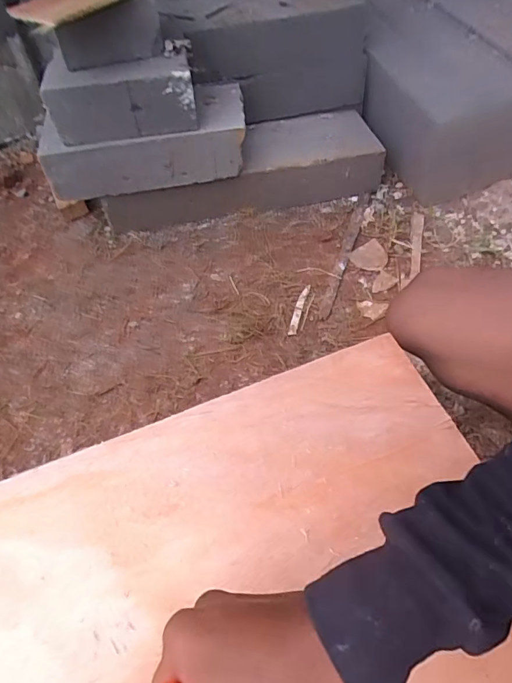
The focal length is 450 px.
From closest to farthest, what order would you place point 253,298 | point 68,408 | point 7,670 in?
point 7,670
point 68,408
point 253,298

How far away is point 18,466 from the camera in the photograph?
659 mm

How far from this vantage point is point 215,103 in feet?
2.918

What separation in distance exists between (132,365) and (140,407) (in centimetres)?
8.8

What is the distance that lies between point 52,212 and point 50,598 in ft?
2.831

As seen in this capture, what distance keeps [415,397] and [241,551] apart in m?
0.218

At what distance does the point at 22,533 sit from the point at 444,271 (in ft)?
1.603

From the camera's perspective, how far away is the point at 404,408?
0.440 metres

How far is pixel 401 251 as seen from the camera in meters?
0.874

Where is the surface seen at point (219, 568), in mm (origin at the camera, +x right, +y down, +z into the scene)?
(-30, 186, 374)

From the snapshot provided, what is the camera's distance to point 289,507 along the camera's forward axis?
1.299ft

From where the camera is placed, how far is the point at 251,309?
806 mm

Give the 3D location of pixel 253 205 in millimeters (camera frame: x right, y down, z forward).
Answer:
(-4, -285, 952)

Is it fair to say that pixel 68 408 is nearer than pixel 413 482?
No

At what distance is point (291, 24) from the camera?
0.905 metres

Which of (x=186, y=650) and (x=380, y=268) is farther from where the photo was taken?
(x=380, y=268)

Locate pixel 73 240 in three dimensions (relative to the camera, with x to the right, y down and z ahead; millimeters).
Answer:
(-386, -213, 959)

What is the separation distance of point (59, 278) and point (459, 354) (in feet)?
2.437

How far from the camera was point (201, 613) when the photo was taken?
23.0 centimetres

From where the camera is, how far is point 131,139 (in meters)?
0.800

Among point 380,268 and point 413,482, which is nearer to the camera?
point 413,482

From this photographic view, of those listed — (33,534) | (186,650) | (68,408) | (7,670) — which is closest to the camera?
(186,650)

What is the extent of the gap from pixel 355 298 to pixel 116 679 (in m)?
0.651
